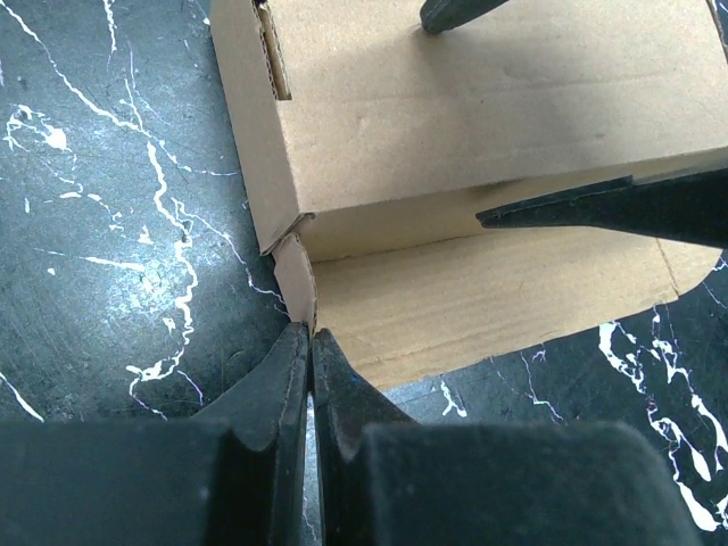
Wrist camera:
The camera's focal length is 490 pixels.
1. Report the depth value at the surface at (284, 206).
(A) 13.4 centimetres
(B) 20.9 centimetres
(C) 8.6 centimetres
(A) 13.4 centimetres
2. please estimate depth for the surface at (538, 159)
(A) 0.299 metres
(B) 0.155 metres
(B) 0.155 metres
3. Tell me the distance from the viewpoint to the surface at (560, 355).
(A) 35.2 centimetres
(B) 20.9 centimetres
(B) 20.9 centimetres
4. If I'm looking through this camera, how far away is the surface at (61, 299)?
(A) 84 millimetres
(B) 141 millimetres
(B) 141 millimetres
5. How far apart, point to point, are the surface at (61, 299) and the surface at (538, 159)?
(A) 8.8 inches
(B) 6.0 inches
(B) 6.0 inches
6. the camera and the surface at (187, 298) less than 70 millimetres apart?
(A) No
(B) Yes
(A) No
